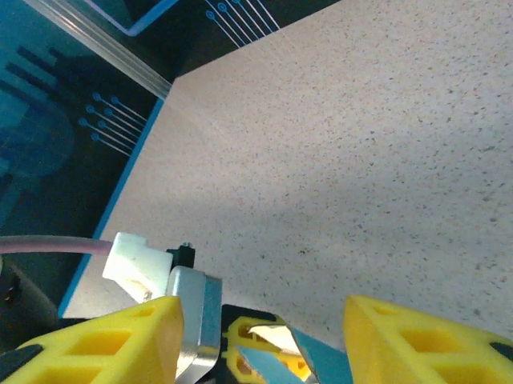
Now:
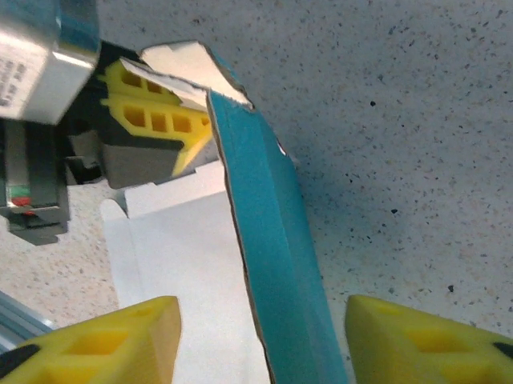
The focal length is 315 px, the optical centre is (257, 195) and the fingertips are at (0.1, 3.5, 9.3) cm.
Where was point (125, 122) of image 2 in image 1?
[236, 371]
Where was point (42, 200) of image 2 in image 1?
out of view
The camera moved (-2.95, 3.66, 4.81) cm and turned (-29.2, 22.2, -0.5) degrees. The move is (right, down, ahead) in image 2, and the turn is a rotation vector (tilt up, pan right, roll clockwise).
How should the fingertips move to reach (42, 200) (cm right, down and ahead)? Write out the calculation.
Same point in image 1: out of view, so can't triangulate
Depth: about 11.0 cm
Right of the camera = (x - centre x) * depth / focal length = (42 - 257) * 11.0 / 315 = -7.5 cm
Down from the camera = (y - centre y) * depth / focal length = (200 - 195) * 11.0 / 315 = 0.2 cm
Offset = (right, down, depth) - fingertips = (-7.5, 0.2, 11.0) - (0.1, 3.5, 9.3) = (-7.6, -3.3, 1.7) cm
Would the fingertips close on that exact spot? no
